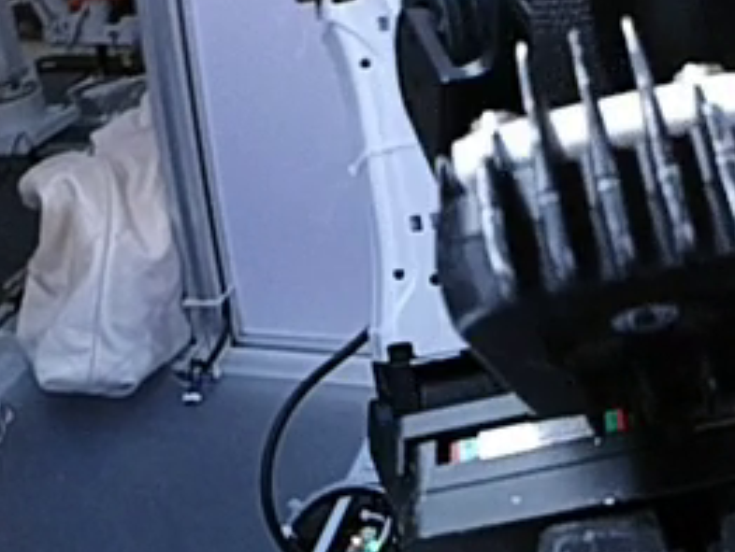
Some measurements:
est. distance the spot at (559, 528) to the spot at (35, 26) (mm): 1278
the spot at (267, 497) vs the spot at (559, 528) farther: spot at (267, 497)
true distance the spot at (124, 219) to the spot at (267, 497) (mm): 267
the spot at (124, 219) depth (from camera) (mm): 729
